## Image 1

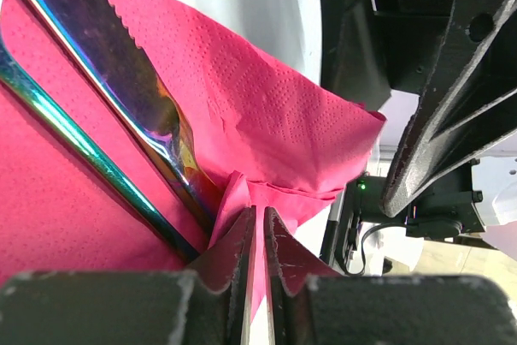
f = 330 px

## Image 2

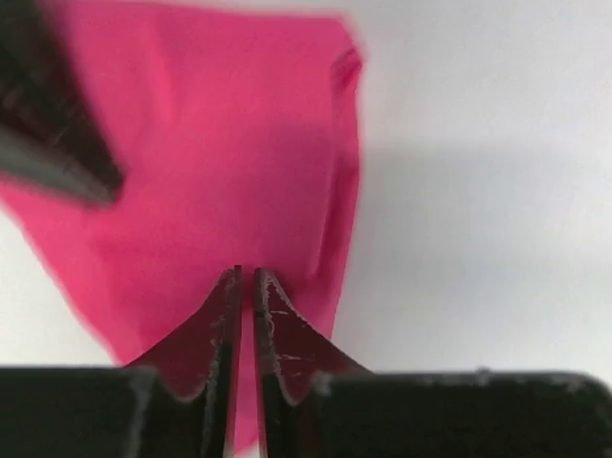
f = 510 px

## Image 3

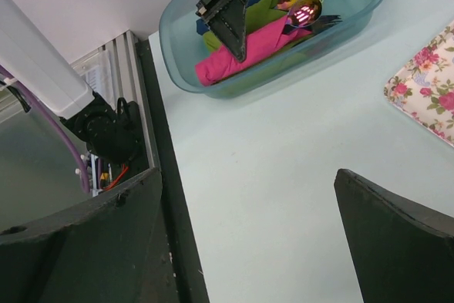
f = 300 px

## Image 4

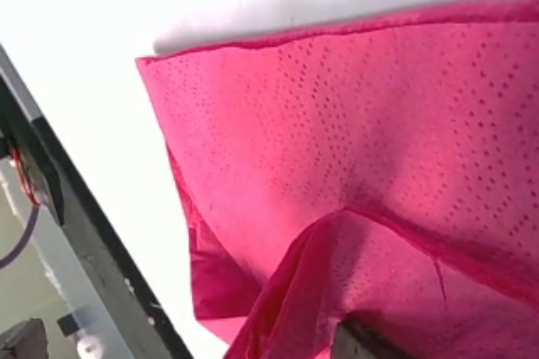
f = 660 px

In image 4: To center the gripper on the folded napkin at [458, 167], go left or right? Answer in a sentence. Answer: With the gripper as reference, the folded napkin at [458, 167] sits to the right.
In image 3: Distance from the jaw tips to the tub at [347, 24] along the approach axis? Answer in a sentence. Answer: Moving straight along its axis, the tool tip reaches the level of the tub at [347, 24] after 302 millimeters.
